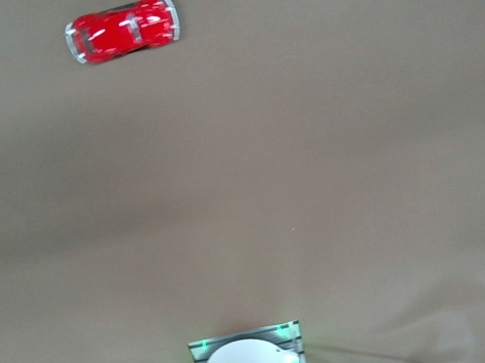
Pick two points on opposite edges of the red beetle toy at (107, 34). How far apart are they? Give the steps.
True size ≈ 12.3 cm
Opposite edges: (67, 45), (177, 16)
Apparent size = sqrt((177 - 67)^2 + (45 - 16)^2) = 114 px
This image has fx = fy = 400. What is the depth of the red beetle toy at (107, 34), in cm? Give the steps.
Depth = focal length * true size / apparent size = 400 * 12.3 / 114 = 43.2 cm
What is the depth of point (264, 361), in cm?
66.8
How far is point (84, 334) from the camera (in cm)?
66.0
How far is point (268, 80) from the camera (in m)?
0.467
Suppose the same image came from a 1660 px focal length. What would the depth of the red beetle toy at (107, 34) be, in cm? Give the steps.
Depth = focal length * true size / apparent size = 1660 * 12.3 / 114 = 179.1 cm
